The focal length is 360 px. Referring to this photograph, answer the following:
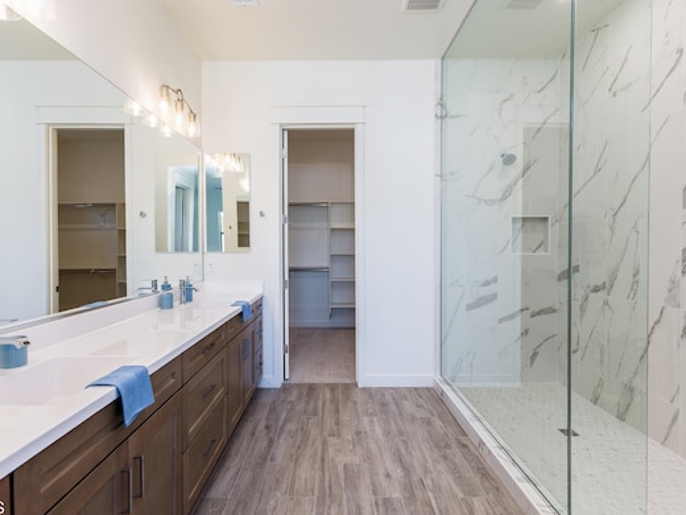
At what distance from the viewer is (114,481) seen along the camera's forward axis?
1029 mm

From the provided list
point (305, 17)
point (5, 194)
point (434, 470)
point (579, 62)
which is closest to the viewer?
point (5, 194)

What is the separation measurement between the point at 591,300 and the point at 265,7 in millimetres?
2687

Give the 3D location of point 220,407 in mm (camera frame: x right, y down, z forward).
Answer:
(-681, 832, 2014)

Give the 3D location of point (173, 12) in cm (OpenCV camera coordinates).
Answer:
(-120, -173, 250)

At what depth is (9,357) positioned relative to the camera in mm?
1182

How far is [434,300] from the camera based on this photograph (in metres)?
3.30

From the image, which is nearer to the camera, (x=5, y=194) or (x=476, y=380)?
(x=5, y=194)

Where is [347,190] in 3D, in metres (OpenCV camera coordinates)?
(0.06, -1.01, 5.47)

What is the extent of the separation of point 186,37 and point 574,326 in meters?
3.26

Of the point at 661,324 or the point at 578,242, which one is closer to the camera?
the point at 578,242

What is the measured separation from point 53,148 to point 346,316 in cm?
451

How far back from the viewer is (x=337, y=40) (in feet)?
9.48

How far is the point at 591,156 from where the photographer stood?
177 centimetres

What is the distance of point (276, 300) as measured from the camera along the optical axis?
3.24m

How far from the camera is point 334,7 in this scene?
2.49 m

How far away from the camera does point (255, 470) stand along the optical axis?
80.0 inches

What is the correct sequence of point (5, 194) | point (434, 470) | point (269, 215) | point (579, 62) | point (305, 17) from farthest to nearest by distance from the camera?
point (269, 215)
point (305, 17)
point (434, 470)
point (579, 62)
point (5, 194)

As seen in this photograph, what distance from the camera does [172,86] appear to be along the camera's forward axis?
103 inches

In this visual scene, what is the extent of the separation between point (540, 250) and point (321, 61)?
2.40 metres

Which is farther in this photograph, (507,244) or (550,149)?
(507,244)

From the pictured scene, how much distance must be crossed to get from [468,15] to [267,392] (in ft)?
11.0

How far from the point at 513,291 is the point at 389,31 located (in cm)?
214
